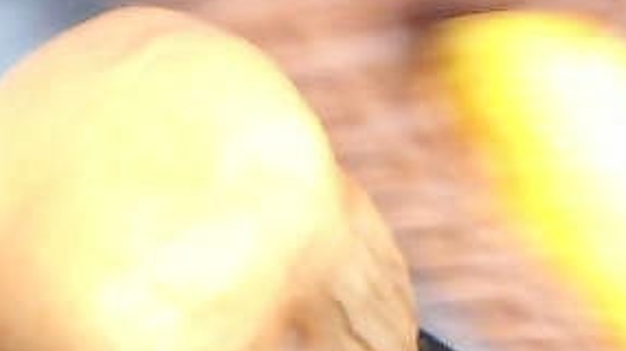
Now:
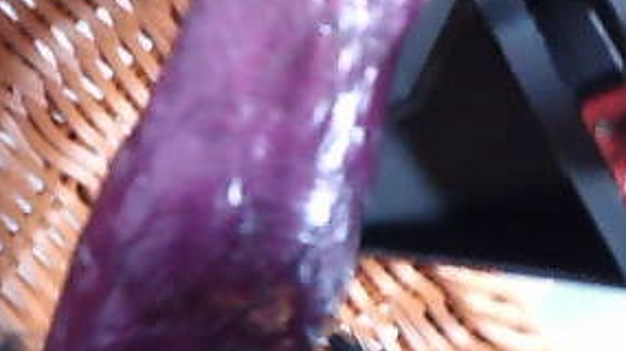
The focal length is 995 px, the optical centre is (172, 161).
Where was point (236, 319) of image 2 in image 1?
moved
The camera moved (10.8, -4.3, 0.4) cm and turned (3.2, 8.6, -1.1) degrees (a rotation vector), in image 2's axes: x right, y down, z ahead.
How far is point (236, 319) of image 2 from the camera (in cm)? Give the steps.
In image 1: it moved, so can't triangulate
Depth by eye ≈ 10.3 cm
